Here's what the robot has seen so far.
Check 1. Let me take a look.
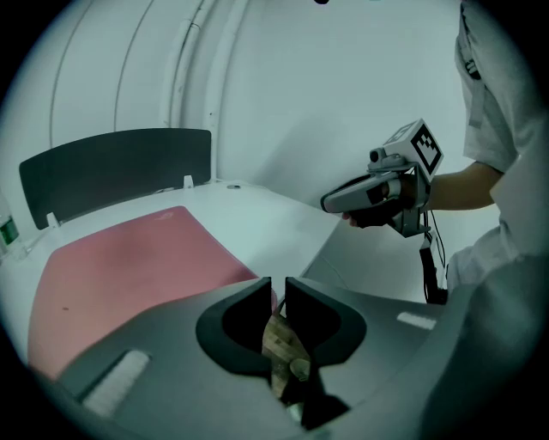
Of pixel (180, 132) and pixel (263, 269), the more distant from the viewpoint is pixel (180, 132).
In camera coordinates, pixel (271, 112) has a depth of 0.530m.
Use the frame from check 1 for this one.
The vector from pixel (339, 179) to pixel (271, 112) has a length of 0.455m.
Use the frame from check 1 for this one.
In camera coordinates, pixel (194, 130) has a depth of 0.416m.
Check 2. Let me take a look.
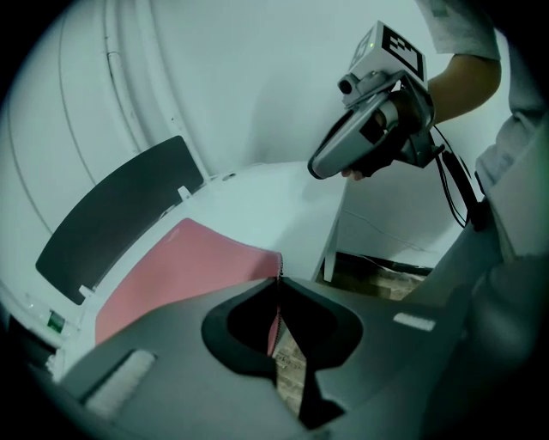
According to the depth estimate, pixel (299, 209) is 0.246m from the camera.
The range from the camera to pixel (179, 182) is 0.457m.
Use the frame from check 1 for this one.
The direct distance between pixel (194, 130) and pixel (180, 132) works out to 0.058m.
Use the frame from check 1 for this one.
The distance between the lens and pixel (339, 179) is 0.493m.
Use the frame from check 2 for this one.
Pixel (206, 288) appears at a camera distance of 0.159m.
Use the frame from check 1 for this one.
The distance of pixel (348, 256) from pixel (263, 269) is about 0.512m.
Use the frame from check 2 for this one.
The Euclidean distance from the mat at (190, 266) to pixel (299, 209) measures 0.227m.
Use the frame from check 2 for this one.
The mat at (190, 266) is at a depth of 0.197m.
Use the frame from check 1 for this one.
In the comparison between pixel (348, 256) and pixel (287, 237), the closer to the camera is pixel (287, 237).
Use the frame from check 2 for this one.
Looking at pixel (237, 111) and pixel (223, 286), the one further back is pixel (237, 111).
